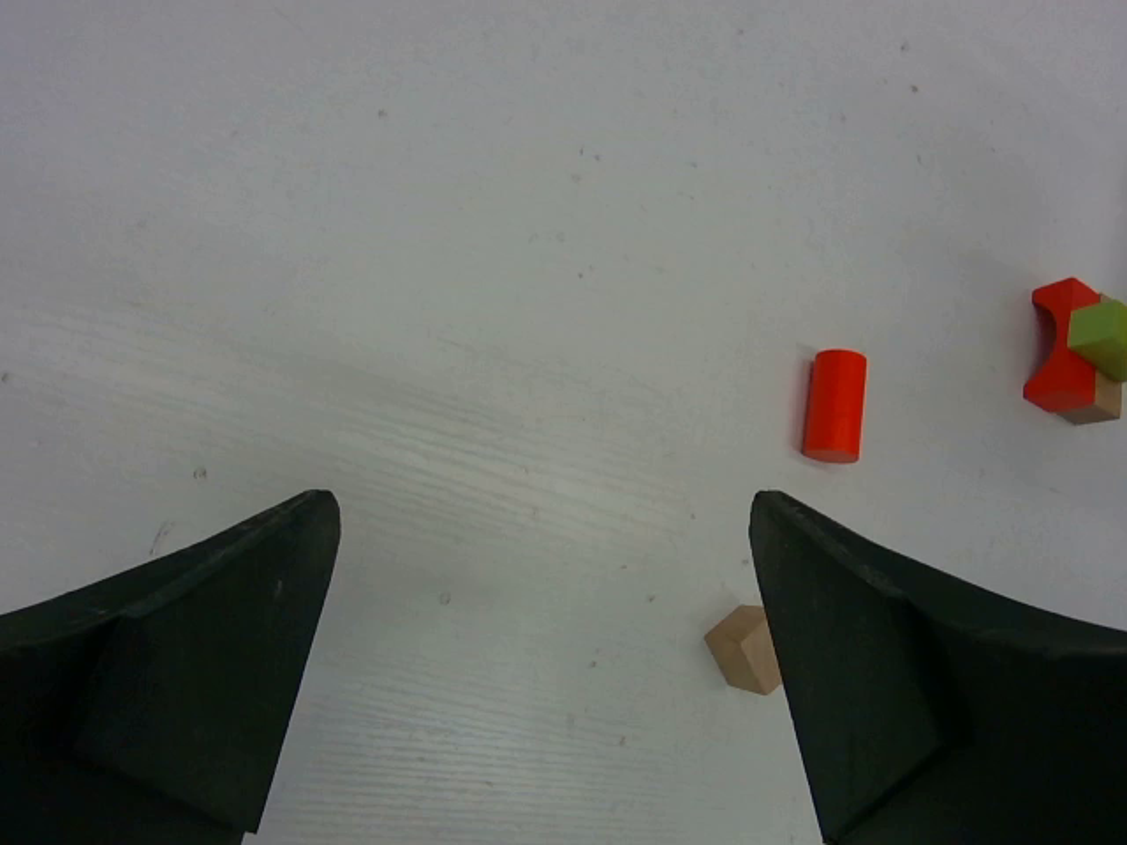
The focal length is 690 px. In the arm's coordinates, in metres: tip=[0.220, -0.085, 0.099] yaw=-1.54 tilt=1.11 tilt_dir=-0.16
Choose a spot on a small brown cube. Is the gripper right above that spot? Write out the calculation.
Small brown cube: at (743, 648)
Where the gripper would land: (439, 562)
Offset right in the image ~ 0.114 m
Offset up in the image ~ -0.033 m
Image right, in the arm's axes = (cos(yaw), sin(yaw)) = (cos(-1.54), sin(-1.54)) = (0.031, -1.000)
Image up, in the arm's axes = (-sin(yaw), cos(yaw)) = (1.000, 0.031)
Move = offset right * image right + offset up * image up = 0.114 * (0.031, -1.000) + (-0.033) * (1.000, 0.031) = (-0.029, -0.115) m
Goal = tip + move = (0.220, -0.085) + (-0.029, -0.115) = (0.191, -0.200) m
Distance to move = sqrt((-0.029)**2 + (-0.115)**2) = 0.119 m
Lined up (within 0.02 m)? 0.119 >= 0.02, so no
